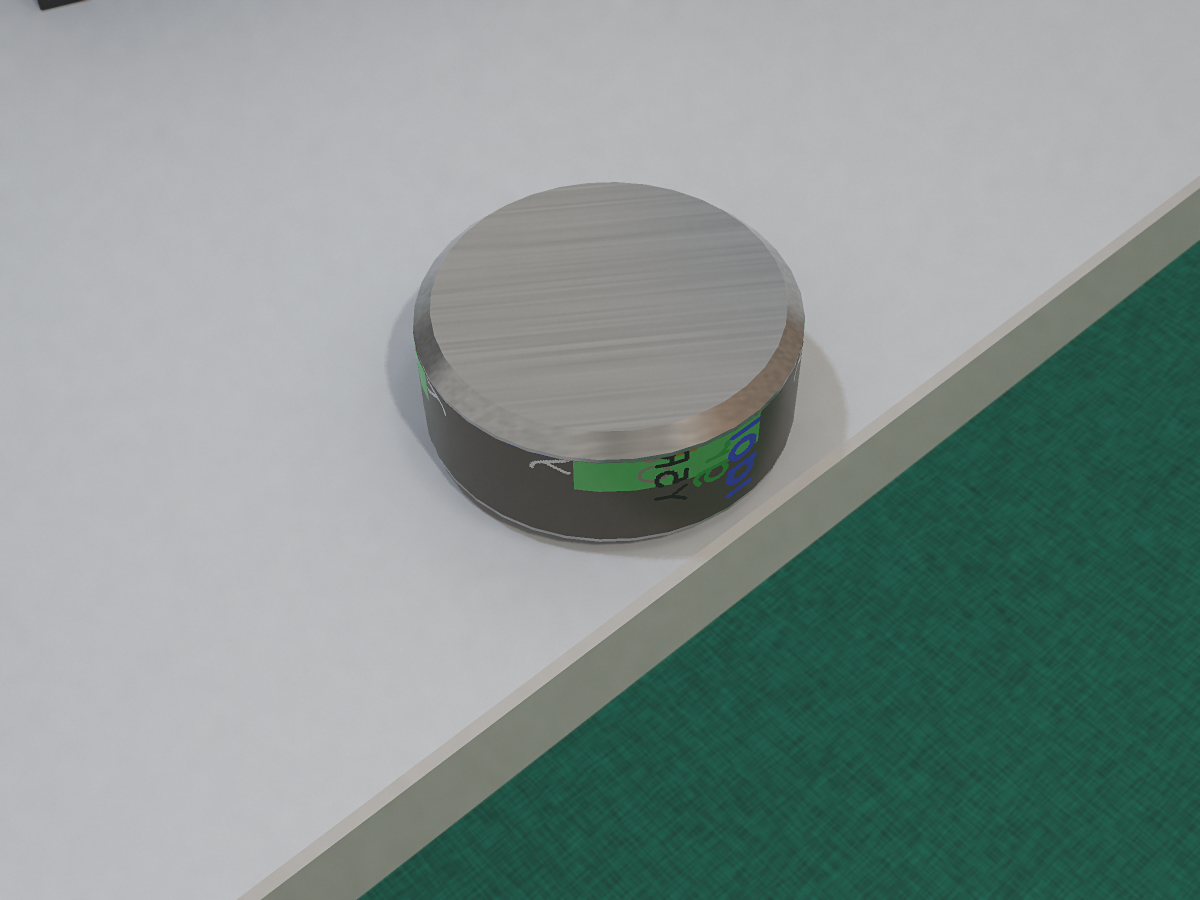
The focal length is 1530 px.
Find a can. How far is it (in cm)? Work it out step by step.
Position in the image: (609, 360)
Edge pixels: (417, 362), (800, 362)
Size in the image = 800 − 417 = 383 px
True size ≈ 8.1 cm
Distance from the camera = focal length × true size / size in the image = 1530 × 8.1 / 383 = 32.4 cm
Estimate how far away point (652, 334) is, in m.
0.322
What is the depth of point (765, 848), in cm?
104.9
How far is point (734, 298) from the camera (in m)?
0.328
